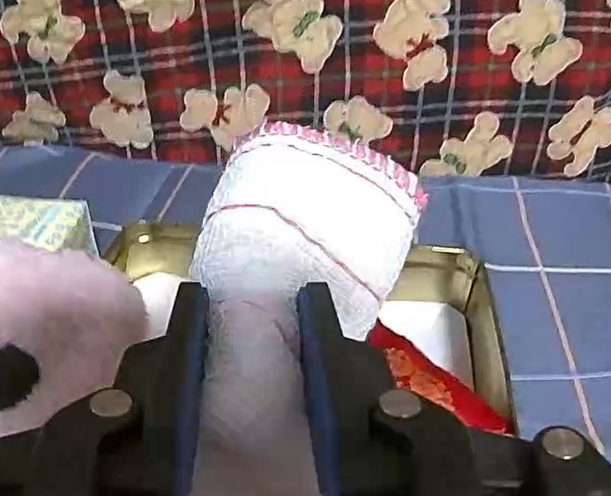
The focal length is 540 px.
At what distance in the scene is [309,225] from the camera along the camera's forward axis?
12.4 centimetres

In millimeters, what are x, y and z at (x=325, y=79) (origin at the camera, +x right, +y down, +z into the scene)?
(17, -127, 399)

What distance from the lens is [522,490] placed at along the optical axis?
2.90 inches

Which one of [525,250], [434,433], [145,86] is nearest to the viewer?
[434,433]

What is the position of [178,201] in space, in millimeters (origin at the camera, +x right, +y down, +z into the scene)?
(-95, -34, 397)

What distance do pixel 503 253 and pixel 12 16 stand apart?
415 mm

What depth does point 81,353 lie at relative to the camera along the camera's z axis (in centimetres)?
14.3

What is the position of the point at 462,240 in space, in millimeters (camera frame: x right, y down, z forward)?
(110, -3, 372)

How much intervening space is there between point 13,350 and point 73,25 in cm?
32.1

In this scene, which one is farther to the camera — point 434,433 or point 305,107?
point 305,107

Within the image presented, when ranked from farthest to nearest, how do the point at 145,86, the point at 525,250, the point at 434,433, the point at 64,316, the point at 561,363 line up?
the point at 145,86
the point at 525,250
the point at 561,363
the point at 64,316
the point at 434,433

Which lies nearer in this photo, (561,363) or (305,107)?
(561,363)

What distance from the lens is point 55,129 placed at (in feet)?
1.44

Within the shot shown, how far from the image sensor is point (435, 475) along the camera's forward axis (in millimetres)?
69

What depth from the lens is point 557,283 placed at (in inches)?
13.25

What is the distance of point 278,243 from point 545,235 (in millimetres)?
313

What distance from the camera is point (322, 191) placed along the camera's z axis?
0.13m

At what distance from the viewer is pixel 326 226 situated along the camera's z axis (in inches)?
4.94

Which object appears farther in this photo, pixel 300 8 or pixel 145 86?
pixel 145 86

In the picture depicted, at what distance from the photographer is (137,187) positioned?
16.19 inches

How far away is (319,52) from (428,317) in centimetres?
21.2

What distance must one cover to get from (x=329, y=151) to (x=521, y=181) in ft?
1.12

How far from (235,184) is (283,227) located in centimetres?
1.9
